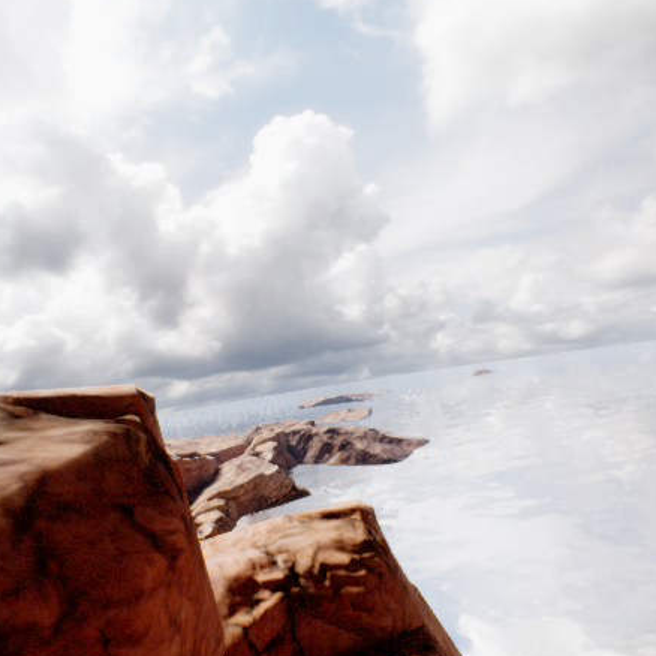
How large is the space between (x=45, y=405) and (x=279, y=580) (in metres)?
15.0

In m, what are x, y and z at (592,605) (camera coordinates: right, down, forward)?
(25.74, 27.90, 48.35)

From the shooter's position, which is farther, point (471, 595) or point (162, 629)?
point (471, 595)

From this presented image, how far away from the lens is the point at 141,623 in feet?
21.7

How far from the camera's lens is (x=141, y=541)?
7.33m

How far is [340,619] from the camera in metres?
20.1

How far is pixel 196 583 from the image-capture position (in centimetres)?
809

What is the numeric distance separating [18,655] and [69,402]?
5152mm

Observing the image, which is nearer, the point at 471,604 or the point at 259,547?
the point at 259,547

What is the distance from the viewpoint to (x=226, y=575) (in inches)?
761

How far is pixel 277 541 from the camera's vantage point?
77.0 ft

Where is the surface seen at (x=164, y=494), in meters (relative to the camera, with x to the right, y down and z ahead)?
(-3.08, 3.16, 8.39)

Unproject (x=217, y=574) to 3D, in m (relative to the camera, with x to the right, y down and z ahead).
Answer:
(-4.79, 10.66, 19.27)

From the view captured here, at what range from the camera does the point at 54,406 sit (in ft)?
29.5

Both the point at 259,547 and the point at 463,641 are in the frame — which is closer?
the point at 259,547

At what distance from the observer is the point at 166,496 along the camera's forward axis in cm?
839

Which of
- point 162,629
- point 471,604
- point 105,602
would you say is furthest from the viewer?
point 471,604

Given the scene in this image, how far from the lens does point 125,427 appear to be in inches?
367

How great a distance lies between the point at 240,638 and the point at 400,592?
916 cm

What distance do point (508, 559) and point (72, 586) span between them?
6533 centimetres

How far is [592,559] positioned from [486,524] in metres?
16.3

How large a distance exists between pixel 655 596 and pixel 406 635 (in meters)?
41.7

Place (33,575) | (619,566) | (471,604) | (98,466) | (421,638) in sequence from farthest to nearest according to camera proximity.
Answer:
(619,566), (471,604), (421,638), (98,466), (33,575)
